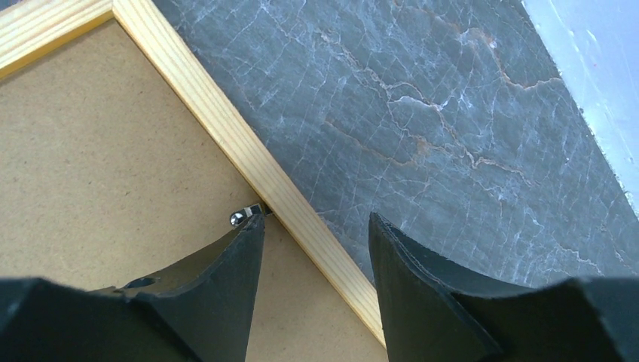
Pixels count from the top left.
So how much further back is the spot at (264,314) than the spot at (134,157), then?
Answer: 1.0 in
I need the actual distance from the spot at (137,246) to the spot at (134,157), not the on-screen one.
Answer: 1.5 in
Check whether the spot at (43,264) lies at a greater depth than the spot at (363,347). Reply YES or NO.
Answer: NO
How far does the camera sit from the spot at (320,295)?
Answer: 6.8 in
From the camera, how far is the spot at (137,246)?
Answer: 5.3 in
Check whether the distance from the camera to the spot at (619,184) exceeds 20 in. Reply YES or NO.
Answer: NO
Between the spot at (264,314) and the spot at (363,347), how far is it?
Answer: 2.5 in
